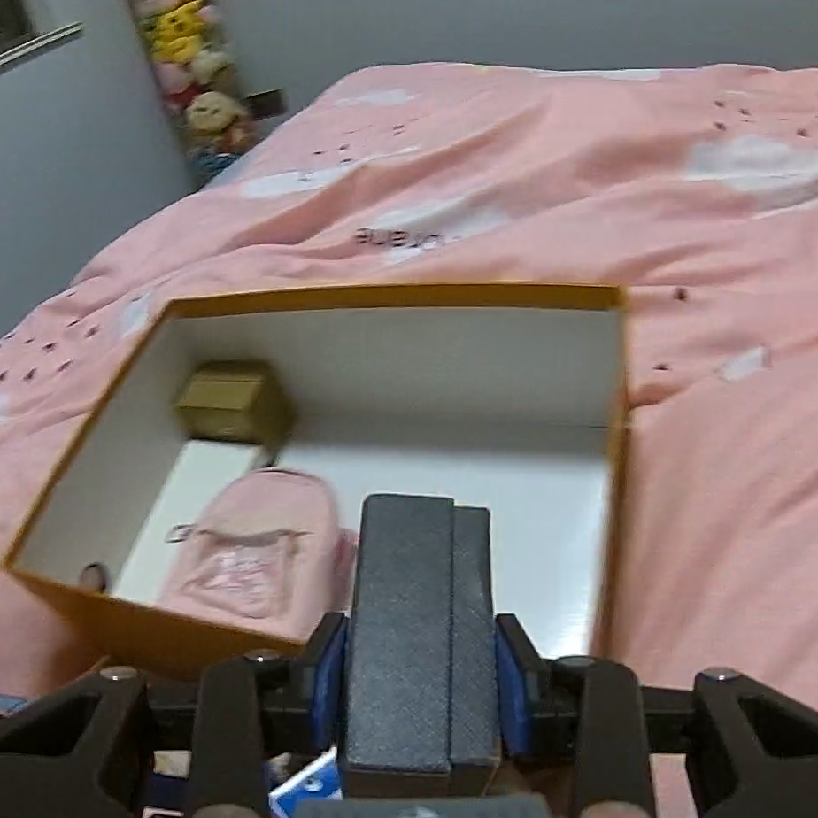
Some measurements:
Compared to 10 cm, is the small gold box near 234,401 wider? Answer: Nope.
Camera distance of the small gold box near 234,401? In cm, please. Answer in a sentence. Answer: By my estimate, the small gold box near 234,401 is 41.2 cm from the camera.
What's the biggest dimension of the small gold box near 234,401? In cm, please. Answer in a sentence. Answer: The overall length of the small gold box near 234,401 works out to 7.9 cm.
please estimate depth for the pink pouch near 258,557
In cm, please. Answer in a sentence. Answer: The pink pouch near 258,557 is at a depth of 33.5 cm.
